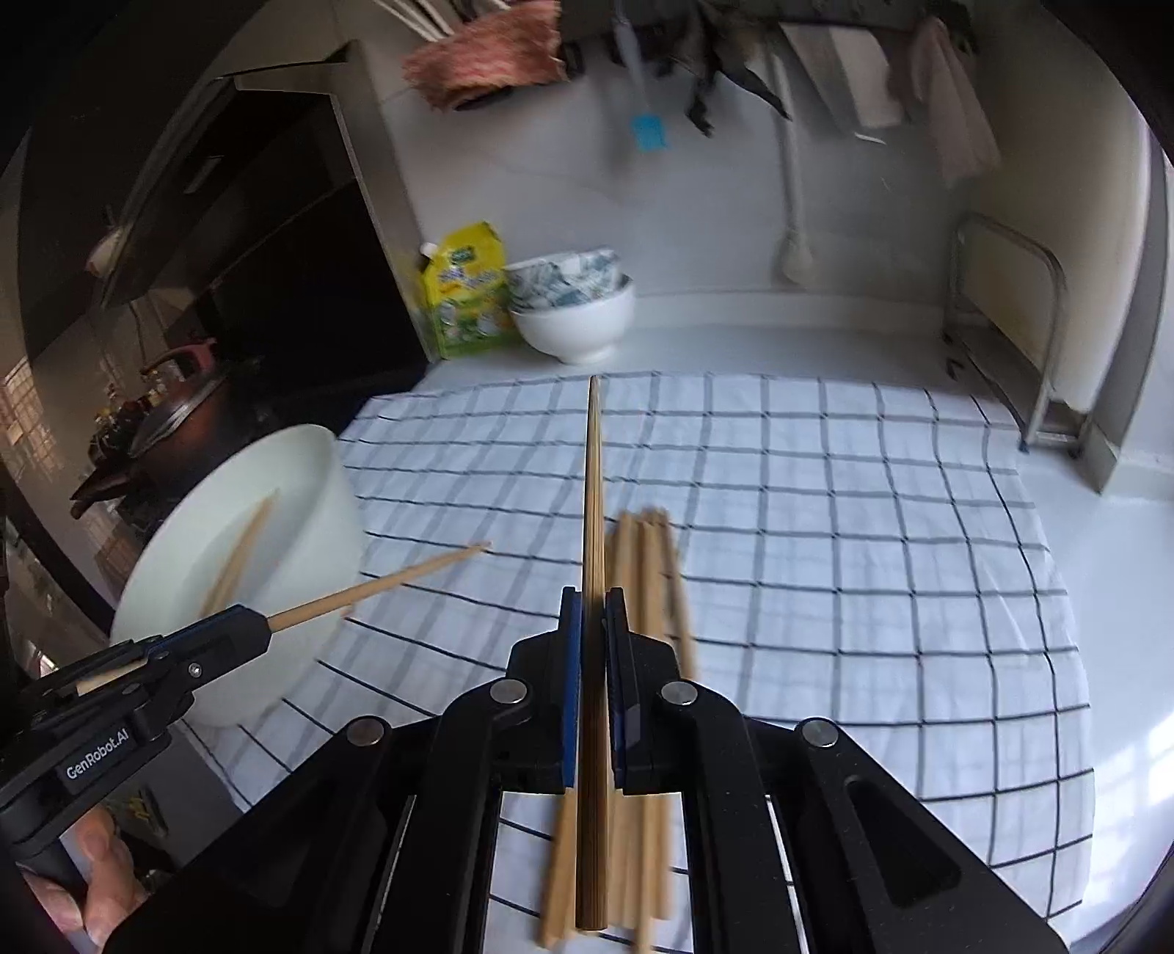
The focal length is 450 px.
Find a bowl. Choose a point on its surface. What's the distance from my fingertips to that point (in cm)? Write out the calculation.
Where the fingertips would meet: at (593, 624), depth ≈ 12.9 cm
Bowl: at (577, 332), depth ≈ 43.2 cm
Ahead = object depth - fingertip depth = 43.2 - 12.9 = 30.3 cm
Right of the fingertips ≈ -1.4 cm
Down from the fingertips ≈ -20.5 cm
Total distance = √(ahead² + right² + down²) = √(30.3² + (-1.4)² + (-20.5)²) = 36.6 cm
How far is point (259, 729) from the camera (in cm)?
21.5
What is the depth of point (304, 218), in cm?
43.8
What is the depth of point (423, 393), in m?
0.50
